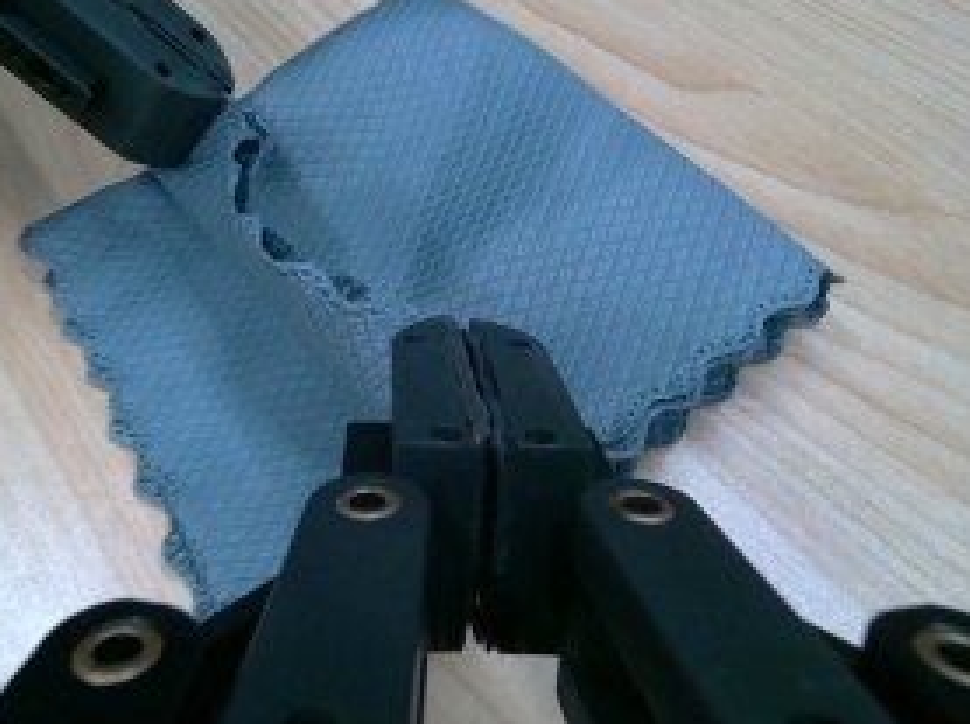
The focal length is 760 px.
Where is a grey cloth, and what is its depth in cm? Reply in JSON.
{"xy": [421, 183], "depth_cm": 15.0}
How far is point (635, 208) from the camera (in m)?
0.130
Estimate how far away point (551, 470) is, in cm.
7.7
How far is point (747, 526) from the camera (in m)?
0.126
